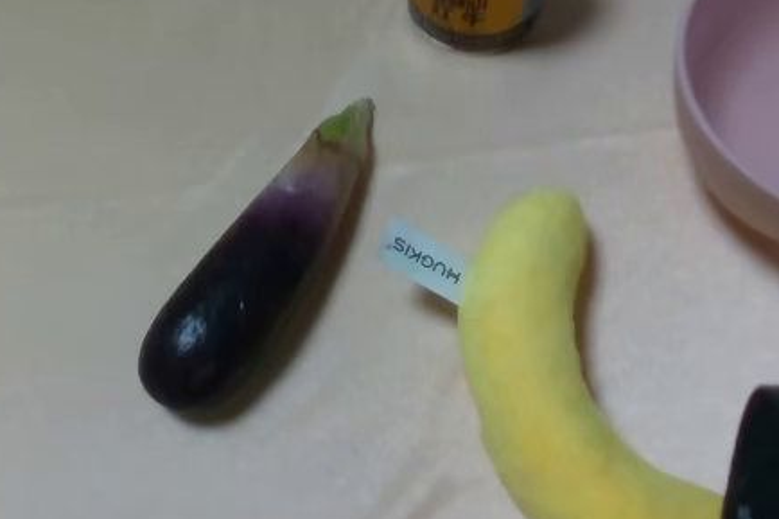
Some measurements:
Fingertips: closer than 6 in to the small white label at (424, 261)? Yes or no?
No.
